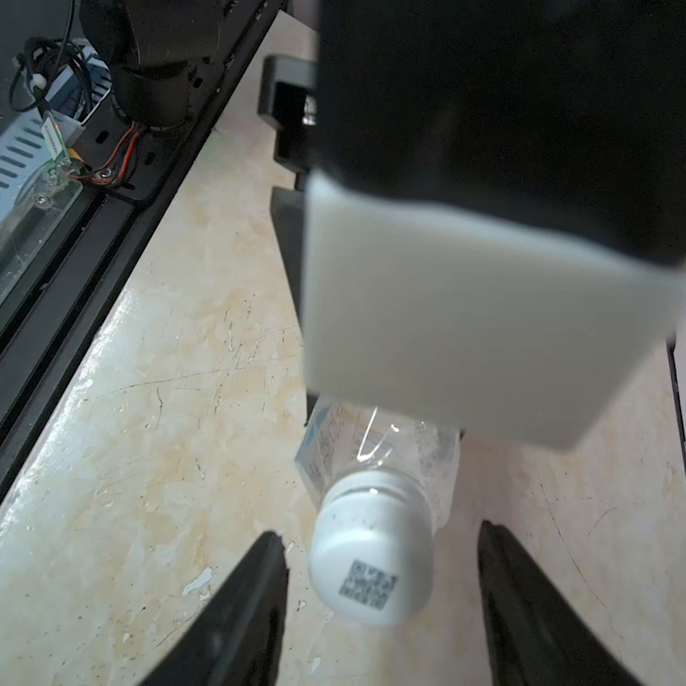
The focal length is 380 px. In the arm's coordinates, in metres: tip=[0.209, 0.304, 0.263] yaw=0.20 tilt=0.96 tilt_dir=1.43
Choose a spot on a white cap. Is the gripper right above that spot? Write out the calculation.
White cap: at (371, 564)
Going straight down, the gripper lands at: (385, 549)
Offset right in the picture ≈ -0.005 m
Offset up in the picture ≈ -0.003 m
Picture right, in the arm's axes = (cos(yaw), sin(yaw)) = (cos(0.20), sin(0.20)) = (0.980, 0.199)
Picture up, in the arm's axes = (-sin(yaw), cos(yaw)) = (-0.199, 0.980)
Move = offset right × picture right + offset up × picture up = -0.005 × (0.980, 0.199) + (-0.003) × (-0.199, 0.980) = (-0.004, -0.004) m
New position = tip + move = (0.209, 0.304) + (-0.004, -0.004) = (0.205, 0.300) m
Distance to move = √((-0.004)² + (-0.004)²) = 0.006 m
Lined up (within 0.02 m)? 0.006 < 0.02, so yes
